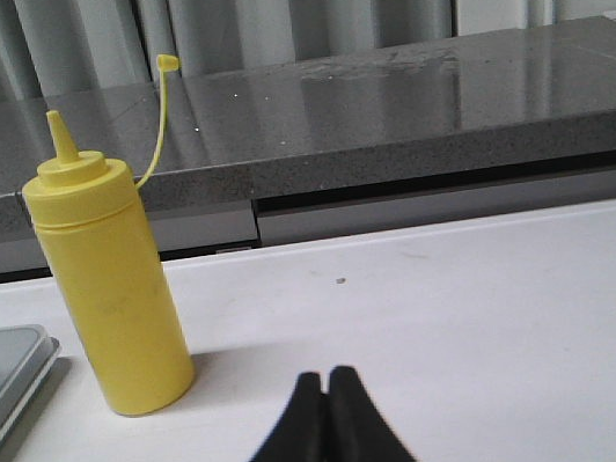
Operator: Depth estimate for the yellow bottle, please.
Robot: about 32.4 cm
Operator: How long is it, the yellow bottle?
Robot: about 20.0 cm
